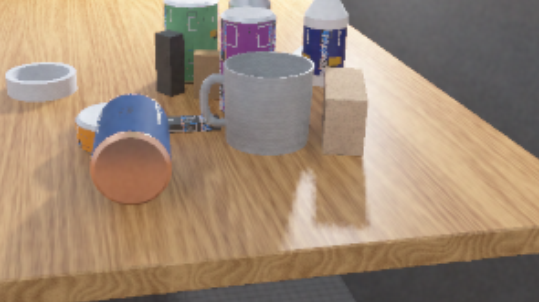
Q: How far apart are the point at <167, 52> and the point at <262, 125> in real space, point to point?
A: Roughly 220 mm
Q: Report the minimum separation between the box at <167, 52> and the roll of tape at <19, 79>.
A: Roughly 107 mm
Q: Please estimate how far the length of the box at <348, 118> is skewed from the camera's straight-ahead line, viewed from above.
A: Roughly 3°
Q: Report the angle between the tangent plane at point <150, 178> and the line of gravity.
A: Roughly 0°
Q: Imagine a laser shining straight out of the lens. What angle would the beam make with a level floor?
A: Roughly 24°
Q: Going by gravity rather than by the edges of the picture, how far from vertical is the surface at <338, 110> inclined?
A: Roughly 1°
